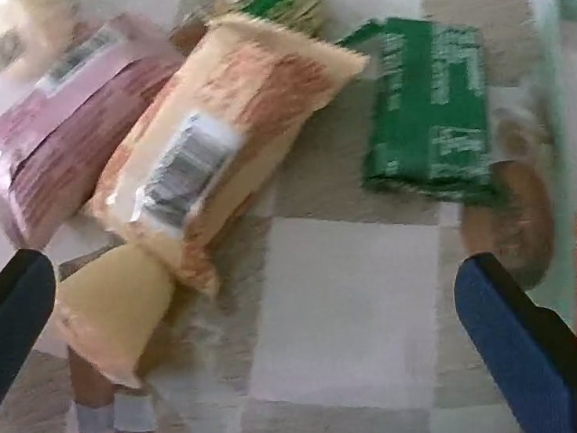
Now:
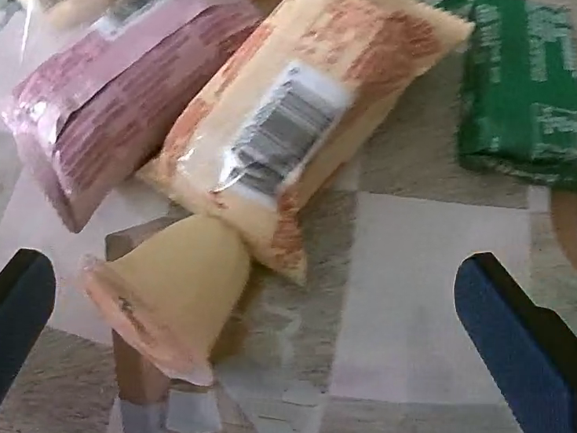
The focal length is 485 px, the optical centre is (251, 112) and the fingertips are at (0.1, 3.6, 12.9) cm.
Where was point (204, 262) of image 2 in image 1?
[131, 284]
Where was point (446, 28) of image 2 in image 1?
[338, 64]
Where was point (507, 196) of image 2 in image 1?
[418, 212]
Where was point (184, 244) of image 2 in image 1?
[113, 269]
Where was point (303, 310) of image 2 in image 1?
[223, 323]
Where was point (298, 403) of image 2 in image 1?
[222, 405]
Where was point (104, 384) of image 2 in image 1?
[61, 390]
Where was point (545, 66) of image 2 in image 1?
[448, 88]
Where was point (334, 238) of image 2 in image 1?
[249, 260]
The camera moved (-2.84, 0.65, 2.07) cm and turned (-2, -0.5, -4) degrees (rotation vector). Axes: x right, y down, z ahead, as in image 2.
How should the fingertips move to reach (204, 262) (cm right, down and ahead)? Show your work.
Match in image 1: (131, 284)
Lens distortion: too large to triangulate
Depth: about 12.1 cm
Right of the camera: about -1.2 cm
Down from the camera: about 3.9 cm
Offset = (right, down, depth) - fingertips = (-1.2, 3.9, 12.1) - (0.1, 3.6, 12.9) = (-1.3, 0.3, -0.8) cm
If I closed now, would that point be between the fingertips? yes
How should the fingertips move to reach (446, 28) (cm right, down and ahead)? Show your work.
Match in image 1: (338, 64)
Lens distortion: too large to triangulate
Depth: about 14.1 cm
Right of the camera: about 6.1 cm
Down from the camera: about -2.6 cm
Offset = (right, down, depth) - fingertips = (6.1, -2.6, 14.1) - (0.1, 3.6, 12.9) = (6.0, -6.2, 1.2) cm
If I closed now, would that point be between the fingertips? no
